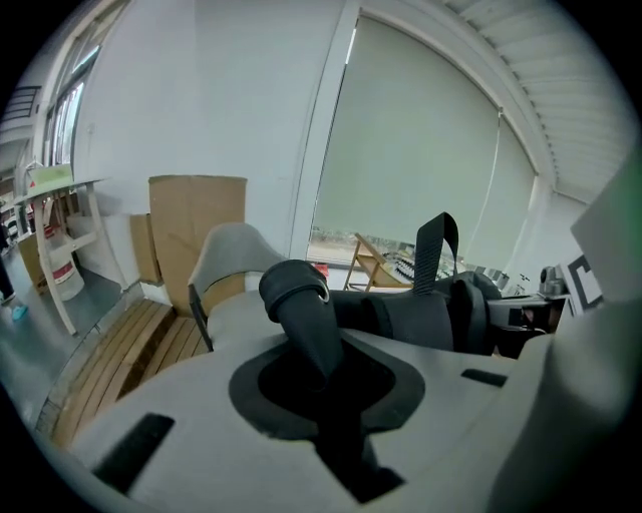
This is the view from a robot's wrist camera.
- the point at (328, 233) z distance from camera: 1332mm
- the point at (290, 146) distance to camera: 785mm
- camera-to-point at (214, 233) distance: 728mm
- extra camera distance the point at (263, 261) compared to the point at (217, 335): 371mm
- the point at (393, 194) camera distance: 1261mm
